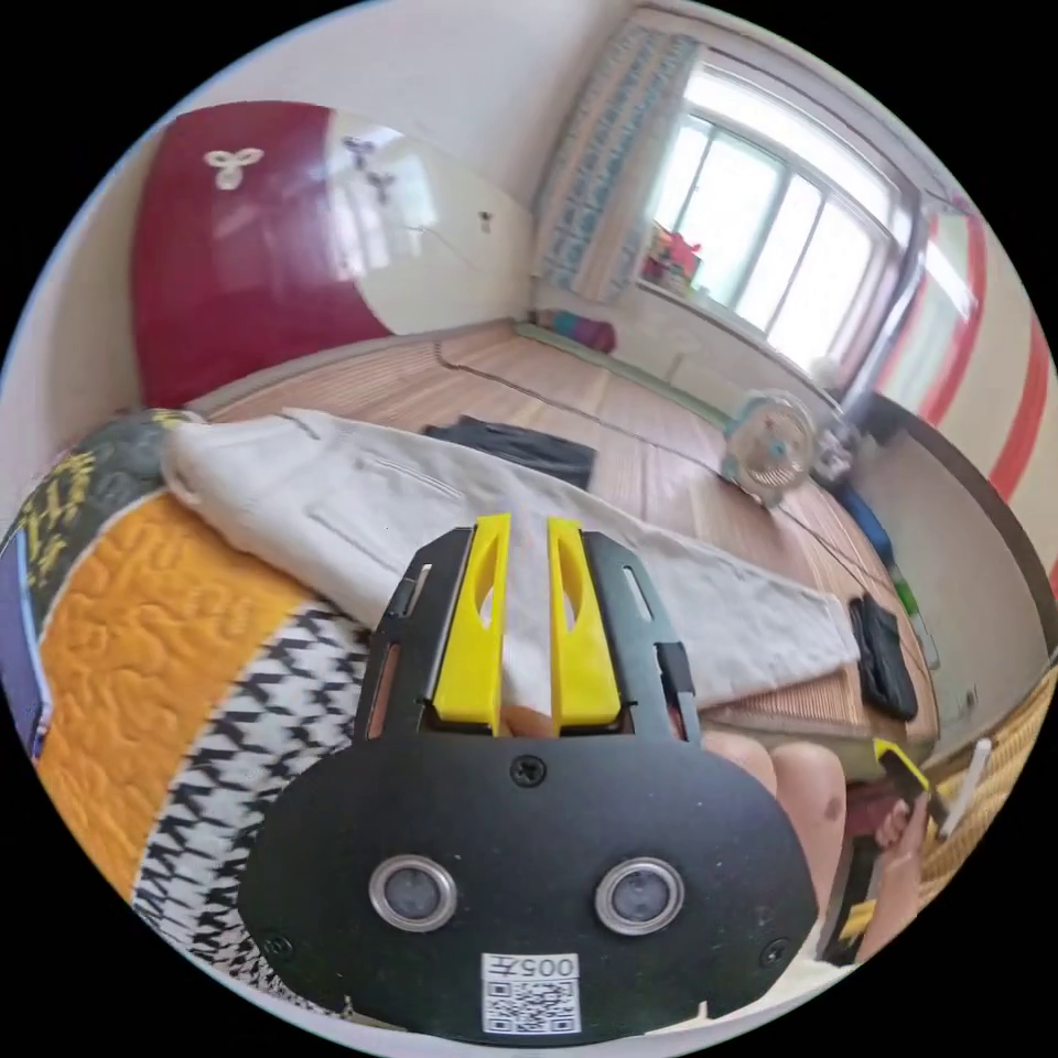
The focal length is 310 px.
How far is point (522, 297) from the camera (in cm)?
146.8
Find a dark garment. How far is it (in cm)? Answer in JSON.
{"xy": [568, 461], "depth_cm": 55.0}
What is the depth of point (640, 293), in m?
1.453
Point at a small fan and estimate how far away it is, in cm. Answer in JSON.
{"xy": [769, 453], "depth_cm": 79.2}
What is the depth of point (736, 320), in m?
1.469
